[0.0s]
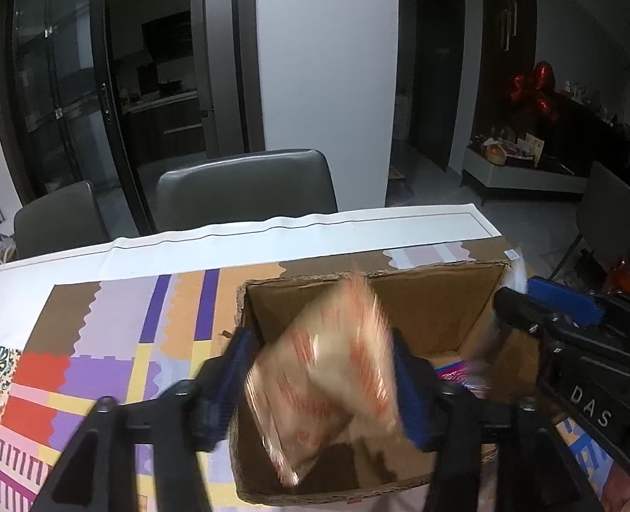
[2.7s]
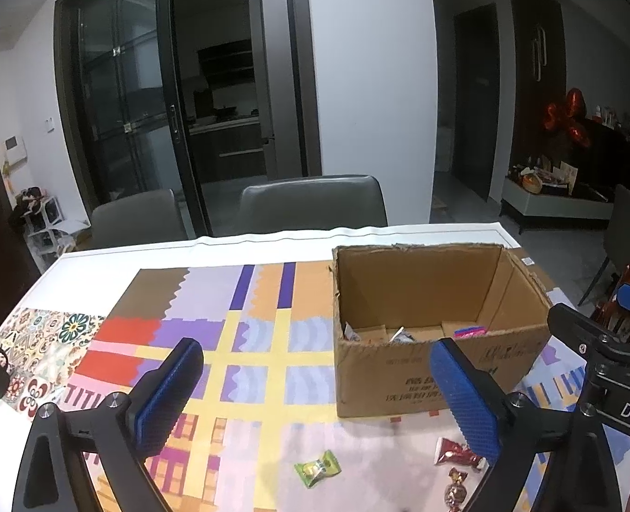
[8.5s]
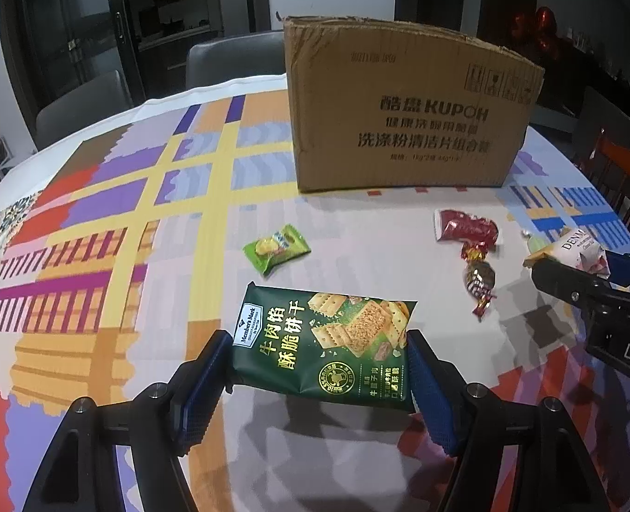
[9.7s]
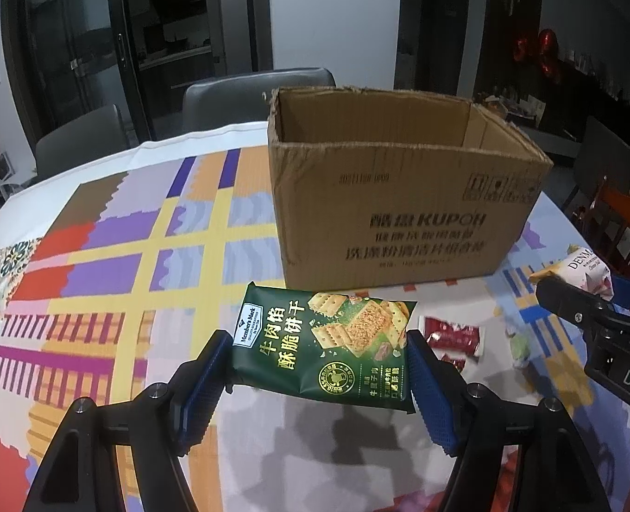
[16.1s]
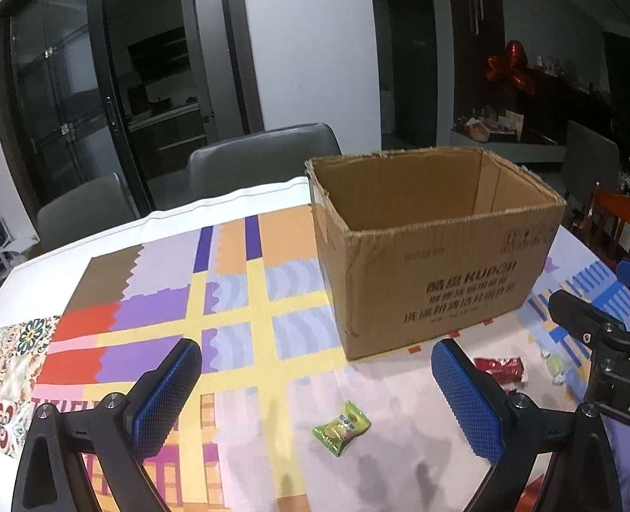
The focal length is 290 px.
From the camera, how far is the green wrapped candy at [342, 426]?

The green wrapped candy at [342, 426] sits about 206 millimetres away.

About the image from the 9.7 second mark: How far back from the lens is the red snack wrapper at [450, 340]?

216 millimetres or so.

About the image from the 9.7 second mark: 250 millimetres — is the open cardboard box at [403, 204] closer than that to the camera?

Yes

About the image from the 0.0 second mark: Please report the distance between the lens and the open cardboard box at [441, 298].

Its depth is about 232 millimetres.

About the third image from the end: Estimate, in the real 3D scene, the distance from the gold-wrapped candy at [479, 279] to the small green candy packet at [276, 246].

149 millimetres or so.

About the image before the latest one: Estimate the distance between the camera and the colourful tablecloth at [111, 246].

Estimated at 324 millimetres.

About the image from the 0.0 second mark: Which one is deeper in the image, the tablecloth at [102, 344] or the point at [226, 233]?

That's the point at [226, 233].

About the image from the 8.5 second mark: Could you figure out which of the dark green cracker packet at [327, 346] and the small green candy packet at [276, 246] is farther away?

It's the small green candy packet.

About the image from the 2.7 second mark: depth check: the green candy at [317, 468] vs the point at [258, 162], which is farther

The point at [258, 162] is deeper.

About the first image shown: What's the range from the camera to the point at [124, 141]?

About 1124 millimetres from the camera.

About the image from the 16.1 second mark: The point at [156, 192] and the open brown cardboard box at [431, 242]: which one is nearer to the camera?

The open brown cardboard box at [431, 242], I think.

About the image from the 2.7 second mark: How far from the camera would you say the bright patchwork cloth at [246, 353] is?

The depth is 400 millimetres.

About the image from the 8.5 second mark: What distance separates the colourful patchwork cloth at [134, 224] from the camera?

Roughly 250 millimetres from the viewpoint.

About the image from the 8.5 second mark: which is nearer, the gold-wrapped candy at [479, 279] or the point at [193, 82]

the gold-wrapped candy at [479, 279]

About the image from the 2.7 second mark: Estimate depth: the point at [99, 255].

I'd say 703 millimetres.

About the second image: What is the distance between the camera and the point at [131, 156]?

Somewhere near 1392 millimetres.

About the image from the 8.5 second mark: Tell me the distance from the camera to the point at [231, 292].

197 millimetres.

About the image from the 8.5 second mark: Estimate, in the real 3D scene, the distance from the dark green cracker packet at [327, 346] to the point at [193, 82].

~694 millimetres

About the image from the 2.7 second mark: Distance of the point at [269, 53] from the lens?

Close to 1213 millimetres.

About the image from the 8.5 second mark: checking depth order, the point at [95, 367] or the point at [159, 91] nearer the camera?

It looks like the point at [95, 367] is nearer.

